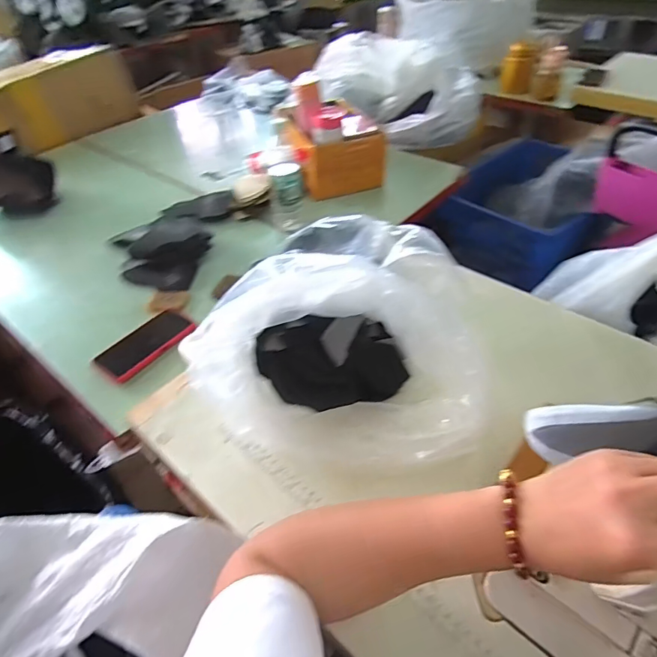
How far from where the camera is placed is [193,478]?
48.7cm

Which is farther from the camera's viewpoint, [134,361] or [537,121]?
[537,121]

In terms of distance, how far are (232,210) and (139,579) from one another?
79.4cm

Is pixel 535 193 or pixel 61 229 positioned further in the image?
pixel 535 193

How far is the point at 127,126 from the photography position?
158.6 centimetres

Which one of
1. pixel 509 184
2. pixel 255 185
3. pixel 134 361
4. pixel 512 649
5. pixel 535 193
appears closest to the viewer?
pixel 512 649

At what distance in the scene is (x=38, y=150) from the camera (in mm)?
1345

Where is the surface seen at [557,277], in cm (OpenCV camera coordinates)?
(39.1, -8.6, 72.9)

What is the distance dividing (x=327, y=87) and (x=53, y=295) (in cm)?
106.4

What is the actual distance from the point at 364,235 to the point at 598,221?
38.04 inches

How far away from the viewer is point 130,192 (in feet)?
3.684

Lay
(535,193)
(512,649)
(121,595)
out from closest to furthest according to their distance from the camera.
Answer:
1. (512,649)
2. (121,595)
3. (535,193)

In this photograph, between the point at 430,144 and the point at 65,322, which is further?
the point at 430,144

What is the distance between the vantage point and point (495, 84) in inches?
70.21

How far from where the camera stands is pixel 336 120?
3.347ft

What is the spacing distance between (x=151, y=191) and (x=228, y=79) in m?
1.093

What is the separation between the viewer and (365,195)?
111.8 cm

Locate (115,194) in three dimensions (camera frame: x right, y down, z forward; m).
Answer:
(-0.556, -0.350, 1.118)

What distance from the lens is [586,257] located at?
677 millimetres

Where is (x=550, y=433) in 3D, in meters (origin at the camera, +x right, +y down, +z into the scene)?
(0.209, 0.099, 0.404)

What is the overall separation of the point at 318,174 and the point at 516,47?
1122 mm

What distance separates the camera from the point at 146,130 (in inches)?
61.07

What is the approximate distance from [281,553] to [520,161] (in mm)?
1579
